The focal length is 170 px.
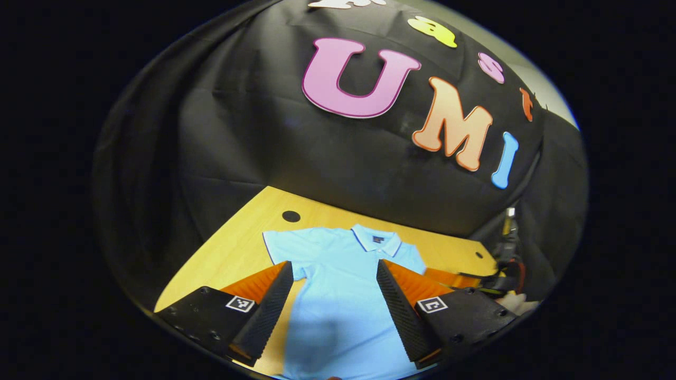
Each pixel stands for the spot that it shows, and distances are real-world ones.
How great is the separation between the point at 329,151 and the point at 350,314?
47.0 centimetres

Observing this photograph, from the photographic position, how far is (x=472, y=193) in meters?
0.502

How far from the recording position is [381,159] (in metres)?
0.487

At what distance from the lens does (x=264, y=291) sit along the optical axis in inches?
3.50

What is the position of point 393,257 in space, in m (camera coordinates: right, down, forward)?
(0.148, 0.194, 0.407)

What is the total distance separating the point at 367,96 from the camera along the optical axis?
403 millimetres

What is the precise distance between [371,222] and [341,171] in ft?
0.702

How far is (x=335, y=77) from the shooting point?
1.251ft

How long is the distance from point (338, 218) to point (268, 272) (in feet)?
1.314

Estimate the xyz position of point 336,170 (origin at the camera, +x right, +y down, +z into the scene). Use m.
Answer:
(-0.006, -0.080, 0.515)

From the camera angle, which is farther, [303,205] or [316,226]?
[303,205]

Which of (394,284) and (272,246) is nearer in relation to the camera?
(394,284)

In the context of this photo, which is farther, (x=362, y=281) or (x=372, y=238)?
(x=372, y=238)

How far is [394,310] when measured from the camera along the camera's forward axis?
0.280 feet

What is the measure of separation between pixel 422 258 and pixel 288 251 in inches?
14.80

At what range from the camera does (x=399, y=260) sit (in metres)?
0.399

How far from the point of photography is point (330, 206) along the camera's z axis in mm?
570
